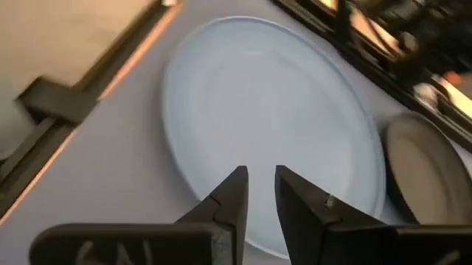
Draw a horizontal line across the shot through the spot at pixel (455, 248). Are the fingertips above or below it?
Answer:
Above
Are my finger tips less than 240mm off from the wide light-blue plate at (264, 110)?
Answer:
Yes
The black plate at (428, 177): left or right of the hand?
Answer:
Right
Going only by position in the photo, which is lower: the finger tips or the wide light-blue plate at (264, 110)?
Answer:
The finger tips
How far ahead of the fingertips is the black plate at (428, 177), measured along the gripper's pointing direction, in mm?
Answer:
About 208mm
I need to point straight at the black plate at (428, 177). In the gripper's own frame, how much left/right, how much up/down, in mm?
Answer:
Right by 272mm, down by 128mm
